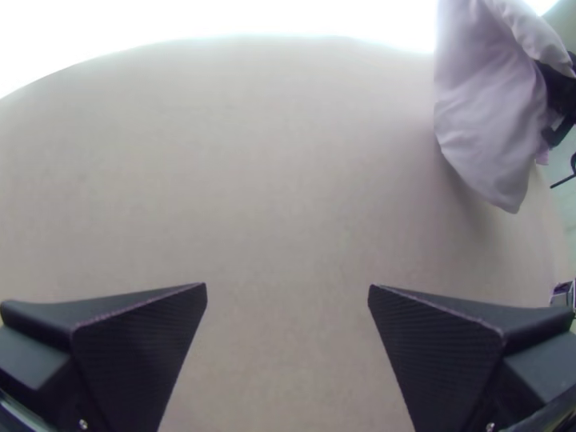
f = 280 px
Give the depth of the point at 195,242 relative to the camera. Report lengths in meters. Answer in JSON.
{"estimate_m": 0.236}
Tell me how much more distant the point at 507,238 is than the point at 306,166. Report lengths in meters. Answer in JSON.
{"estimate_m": 0.088}
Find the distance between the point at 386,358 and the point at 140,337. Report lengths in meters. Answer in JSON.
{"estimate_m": 0.266}
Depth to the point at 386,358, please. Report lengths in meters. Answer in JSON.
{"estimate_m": 0.252}
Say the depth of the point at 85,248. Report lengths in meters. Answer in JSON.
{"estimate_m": 0.202}
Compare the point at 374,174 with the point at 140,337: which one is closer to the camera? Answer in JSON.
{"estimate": "point at 140,337"}
